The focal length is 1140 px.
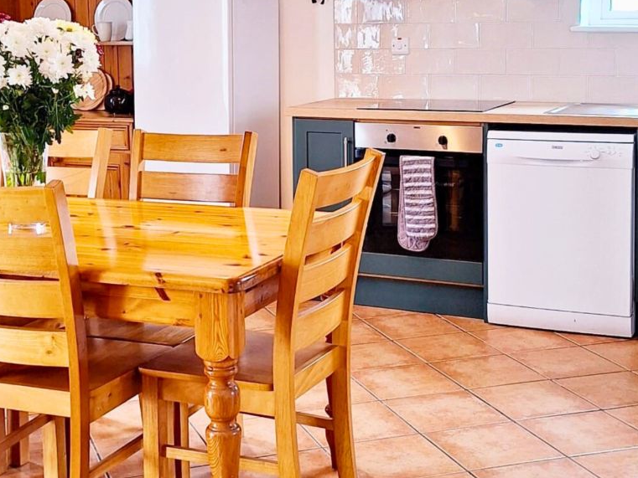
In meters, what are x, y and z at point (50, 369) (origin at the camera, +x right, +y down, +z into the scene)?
(-0.69, 0.34, 2.92)

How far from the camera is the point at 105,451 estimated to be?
3.55 metres

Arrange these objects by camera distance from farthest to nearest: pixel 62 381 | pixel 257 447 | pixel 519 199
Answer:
1. pixel 519 199
2. pixel 257 447
3. pixel 62 381

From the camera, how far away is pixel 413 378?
4.29 metres

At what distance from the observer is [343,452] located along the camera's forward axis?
3142mm

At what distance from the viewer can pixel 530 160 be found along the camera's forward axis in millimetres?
4761

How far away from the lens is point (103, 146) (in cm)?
380

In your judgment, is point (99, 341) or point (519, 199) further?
point (519, 199)

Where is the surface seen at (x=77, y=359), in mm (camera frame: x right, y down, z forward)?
(-565, 283, 2652)

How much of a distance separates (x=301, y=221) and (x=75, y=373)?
64 centimetres

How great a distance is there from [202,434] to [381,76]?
102 inches

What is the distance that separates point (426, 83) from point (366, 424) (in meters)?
2.33

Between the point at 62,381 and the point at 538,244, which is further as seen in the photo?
the point at 538,244

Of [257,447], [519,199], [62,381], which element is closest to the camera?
[62,381]

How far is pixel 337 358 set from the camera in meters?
3.08

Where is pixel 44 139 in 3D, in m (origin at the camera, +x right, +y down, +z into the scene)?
(-0.76, -0.28, 3.13)

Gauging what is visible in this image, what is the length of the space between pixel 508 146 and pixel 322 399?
1.41 metres

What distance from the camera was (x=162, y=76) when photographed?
5.66m

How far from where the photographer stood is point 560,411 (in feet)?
12.9

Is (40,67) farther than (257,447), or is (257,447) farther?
(257,447)

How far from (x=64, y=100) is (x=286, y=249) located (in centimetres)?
87

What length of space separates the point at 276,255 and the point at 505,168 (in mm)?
2222

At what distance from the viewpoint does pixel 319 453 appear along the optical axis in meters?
3.54
